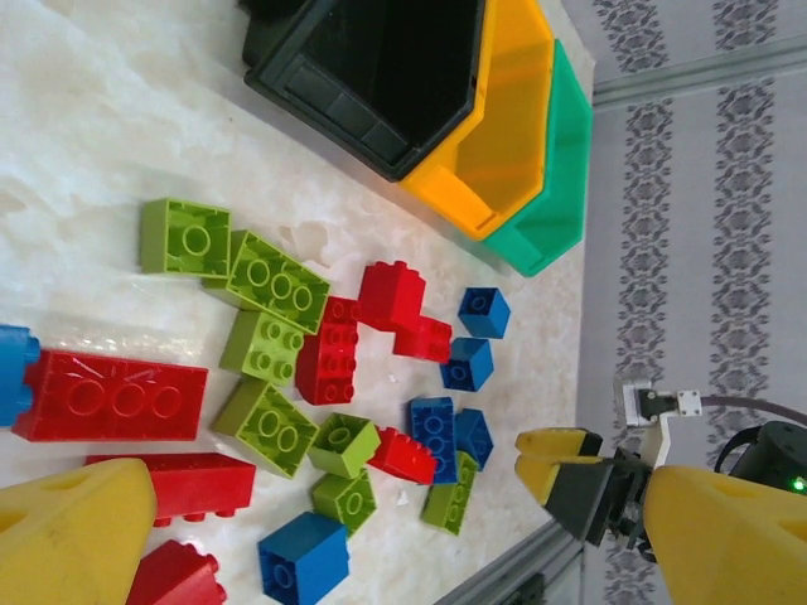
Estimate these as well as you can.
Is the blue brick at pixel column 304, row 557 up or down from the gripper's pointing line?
down

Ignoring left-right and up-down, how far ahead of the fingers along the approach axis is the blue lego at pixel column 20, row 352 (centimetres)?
6.3 centimetres

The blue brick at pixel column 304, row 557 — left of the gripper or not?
yes

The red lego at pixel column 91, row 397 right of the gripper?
no

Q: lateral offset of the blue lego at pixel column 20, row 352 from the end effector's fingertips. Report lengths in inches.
4.7 inches left

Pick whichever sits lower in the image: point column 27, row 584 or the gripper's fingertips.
point column 27, row 584

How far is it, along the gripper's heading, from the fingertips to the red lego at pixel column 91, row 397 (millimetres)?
78 millimetres

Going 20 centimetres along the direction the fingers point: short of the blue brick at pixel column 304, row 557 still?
no

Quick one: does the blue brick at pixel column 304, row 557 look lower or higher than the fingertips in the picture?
lower

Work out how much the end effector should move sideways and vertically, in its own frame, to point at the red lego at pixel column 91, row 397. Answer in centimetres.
11.4 centimetres left / 3.8 centimetres down

